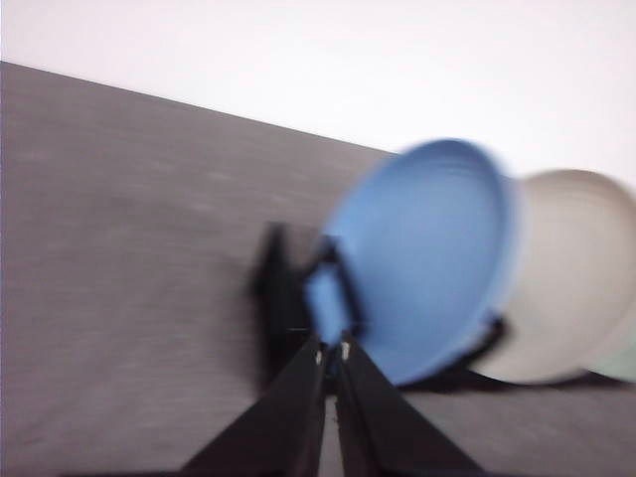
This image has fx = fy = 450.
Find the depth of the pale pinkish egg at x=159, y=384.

There isn't a pale pinkish egg in this view.

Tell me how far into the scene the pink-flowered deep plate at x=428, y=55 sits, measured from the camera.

No pink-flowered deep plate in view, so I can't say.

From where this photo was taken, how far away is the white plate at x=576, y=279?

Roughly 40 centimetres.

